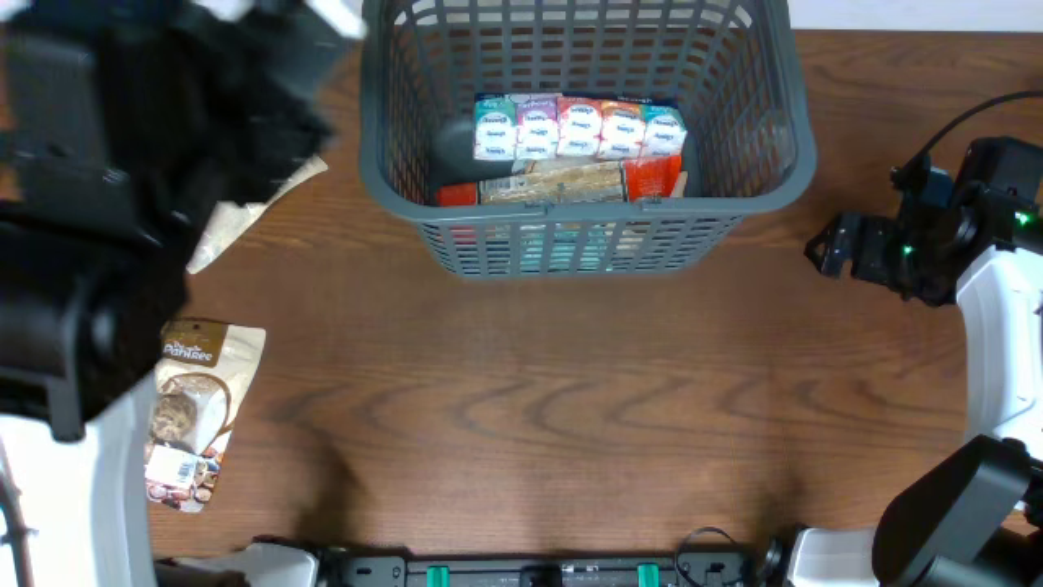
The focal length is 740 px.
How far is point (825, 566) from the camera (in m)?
0.63
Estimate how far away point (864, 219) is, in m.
0.74
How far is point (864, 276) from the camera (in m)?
0.73
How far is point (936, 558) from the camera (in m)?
0.45
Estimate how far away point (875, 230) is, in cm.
72.9
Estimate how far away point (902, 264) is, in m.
0.70
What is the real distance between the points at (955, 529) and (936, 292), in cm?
36.5
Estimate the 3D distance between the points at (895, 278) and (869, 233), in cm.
4.9
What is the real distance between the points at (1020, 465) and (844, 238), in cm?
36.4
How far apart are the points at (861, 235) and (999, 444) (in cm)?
35.2
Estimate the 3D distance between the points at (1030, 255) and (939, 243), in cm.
7.0
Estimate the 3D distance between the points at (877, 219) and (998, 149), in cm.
12.7
